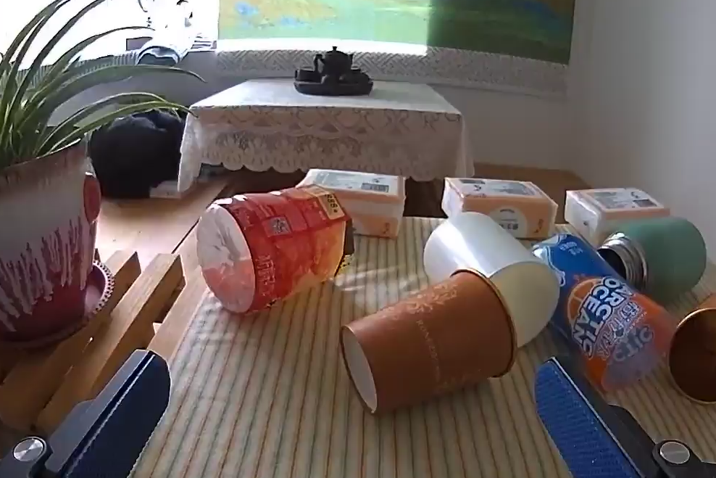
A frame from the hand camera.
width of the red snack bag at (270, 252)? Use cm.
Maybe 7.4 centimeters.

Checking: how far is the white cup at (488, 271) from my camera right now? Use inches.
The camera is 10.7 inches from the white cup at (488, 271).

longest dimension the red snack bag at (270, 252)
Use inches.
4.6 inches, roughly.

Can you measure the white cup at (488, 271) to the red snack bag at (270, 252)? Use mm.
roughly 142 millimeters

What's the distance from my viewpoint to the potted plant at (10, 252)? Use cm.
The camera is 23.6 centimeters from the potted plant at (10, 252).

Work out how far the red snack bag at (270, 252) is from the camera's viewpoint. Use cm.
29.0 centimeters.

